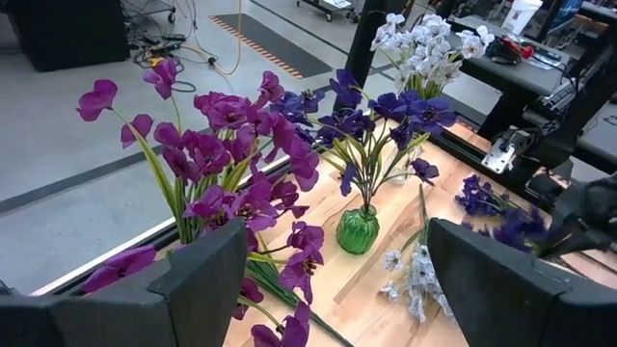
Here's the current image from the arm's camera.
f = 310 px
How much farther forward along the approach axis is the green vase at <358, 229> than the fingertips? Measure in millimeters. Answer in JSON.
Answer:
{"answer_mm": 350}
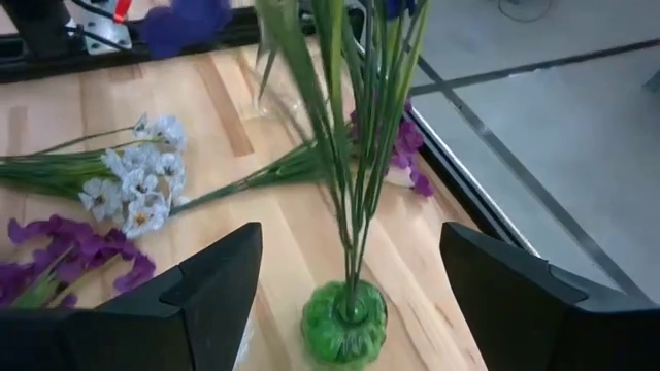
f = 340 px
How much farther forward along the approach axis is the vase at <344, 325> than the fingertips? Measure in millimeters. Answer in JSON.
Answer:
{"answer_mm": 77}
